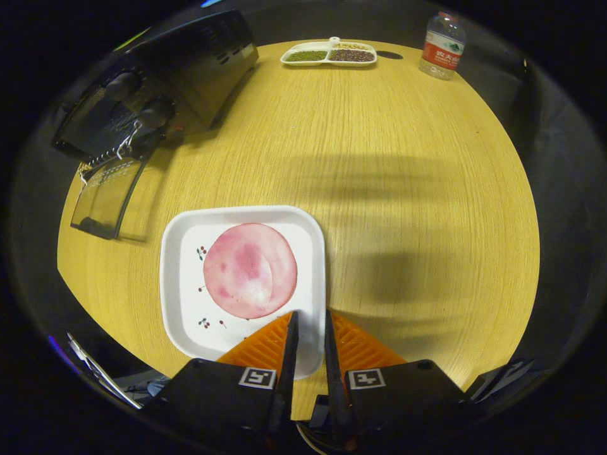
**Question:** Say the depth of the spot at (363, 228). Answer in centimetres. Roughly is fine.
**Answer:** 14 centimetres

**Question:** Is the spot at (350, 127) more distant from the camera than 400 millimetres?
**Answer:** no

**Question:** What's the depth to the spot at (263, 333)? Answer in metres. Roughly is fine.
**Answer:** 0.11 metres

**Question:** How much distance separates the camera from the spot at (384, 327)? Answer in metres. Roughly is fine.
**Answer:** 0.12 metres

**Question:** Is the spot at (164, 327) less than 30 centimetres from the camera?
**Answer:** yes

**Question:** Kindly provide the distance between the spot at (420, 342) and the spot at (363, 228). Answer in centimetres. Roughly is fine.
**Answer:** 11 centimetres

